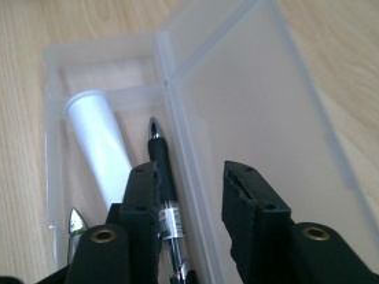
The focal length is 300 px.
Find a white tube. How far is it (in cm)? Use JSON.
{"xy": [98, 144], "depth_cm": 16.1}
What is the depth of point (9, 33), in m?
0.217
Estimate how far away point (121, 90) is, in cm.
18.1
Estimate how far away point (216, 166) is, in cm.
17.7
